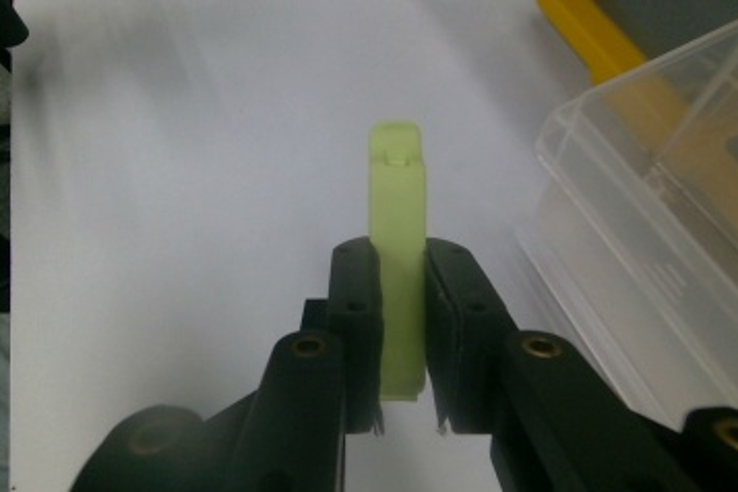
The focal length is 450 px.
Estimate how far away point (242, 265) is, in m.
0.24
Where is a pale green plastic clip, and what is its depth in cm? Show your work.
Pixel: (397, 195)
Opposite edges: (397, 123), (397, 400)
Size in the image = 400 - 123 = 277 px
True size ≈ 5.6 cm
Depth = focal length · true size / size in the image = 450 · 5.6 / 277 = 9.1 cm
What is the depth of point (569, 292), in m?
0.21
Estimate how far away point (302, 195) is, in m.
0.26
